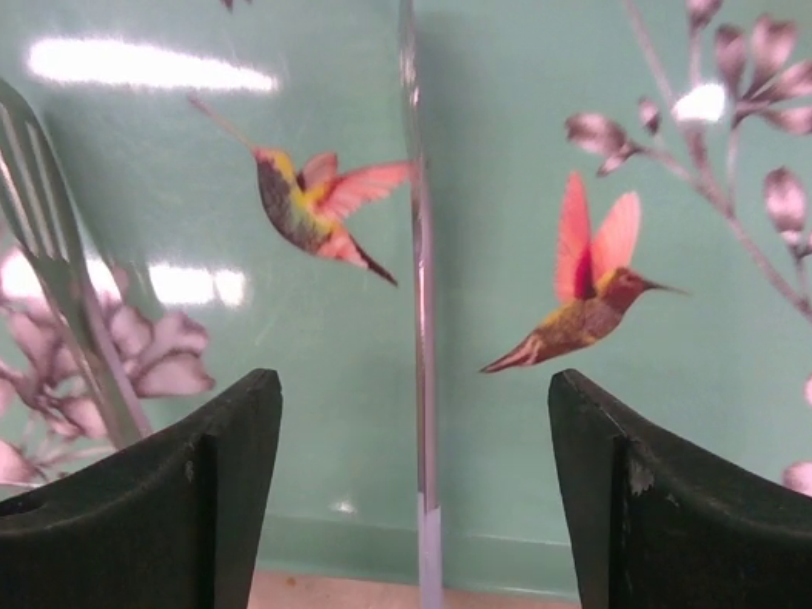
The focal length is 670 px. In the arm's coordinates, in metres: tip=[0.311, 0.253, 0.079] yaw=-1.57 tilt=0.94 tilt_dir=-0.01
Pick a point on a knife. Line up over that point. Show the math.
Knife: at (421, 201)
Where the gripper would land: (416, 372)
Offset right in the picture ≈ 0.002 m
Offset up in the picture ≈ 0.053 m
Picture right, in the arm's axes = (cos(yaw), sin(yaw)) = (cos(-1.57), sin(-1.57)) = (0.001, -1.000)
Picture up, in the arm's axes = (-sin(yaw), cos(yaw)) = (1.000, 0.001)
Move = offset right × picture right + offset up × picture up = 0.002 × (0.001, -1.000) + 0.053 × (1.000, 0.001) = (0.053, -0.002) m
Goal = tip + move = (0.311, 0.253) + (0.053, -0.002) = (0.364, 0.251) m
Distance to move = √(0.053² + (-0.002)²) = 0.053 m
Lined up before the move (within 0.02 m)? 0.053 ≥ 0.02, so no
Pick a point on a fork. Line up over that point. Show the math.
Fork: at (3, 131)
Where the gripper would land: (416, 372)
Offset right in the picture ≈ -0.124 m
Offset up in the picture ≈ 0.073 m
Picture right, in the arm's axes = (cos(yaw), sin(yaw)) = (cos(-1.57), sin(-1.57)) = (0.001, -1.000)
Picture up, in the arm's axes = (-sin(yaw), cos(yaw)) = (1.000, 0.001)
Move = offset right × picture right + offset up × picture up = -0.124 × (0.001, -1.000) + 0.073 × (1.000, 0.001) = (0.073, 0.124) m
Goal = tip + move = (0.311, 0.253) + (0.073, 0.124) = (0.384, 0.377) m
Distance to move = √(0.073² + 0.124²) = 0.144 m
Lined up before the move (within 0.02 m)? 0.144 ≥ 0.02, so no
